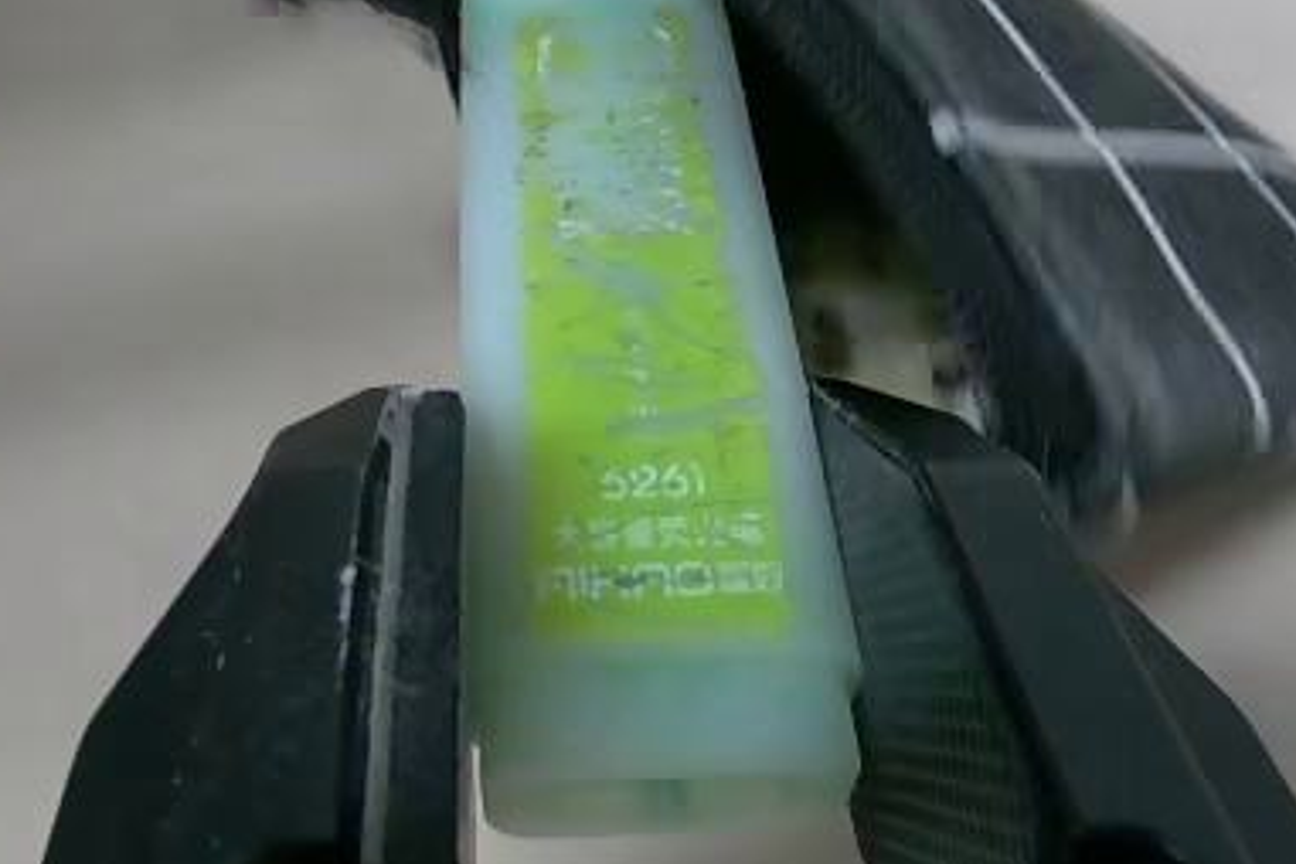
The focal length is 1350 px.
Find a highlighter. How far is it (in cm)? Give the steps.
Location: (630, 365)
Endpoints: (465, 340), (795, 329)
Size in pixels = sqrt((795 - 465)**2 + (340 - 329)**2) = 330 px
Real size ~ 2.3 cm
Depth = focal length * real size / size in pixels = 1350 * 2.3 / 330 = 9.4 cm
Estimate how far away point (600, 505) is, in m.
0.08
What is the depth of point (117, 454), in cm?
19.6
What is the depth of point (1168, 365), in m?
0.11
